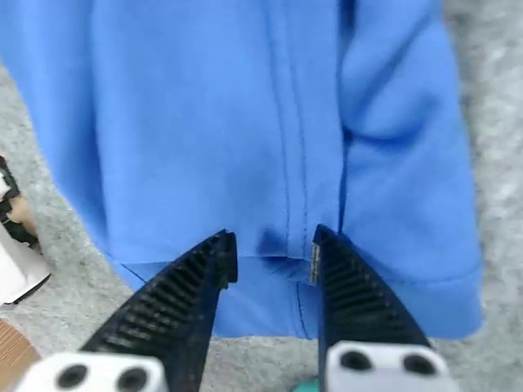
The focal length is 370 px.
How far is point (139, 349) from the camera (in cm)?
8.2
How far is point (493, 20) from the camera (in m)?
0.091
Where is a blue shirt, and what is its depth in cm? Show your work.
Position in the image: (204, 123)
Edges: (51, 169), (470, 169)
Size in the image = 470 - 51 = 419 px
True size: about 14.0 cm
Distance from the camera = focal length * true size / size in the image = 370 * 14.0 / 419 = 12.4 cm
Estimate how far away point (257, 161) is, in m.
0.123
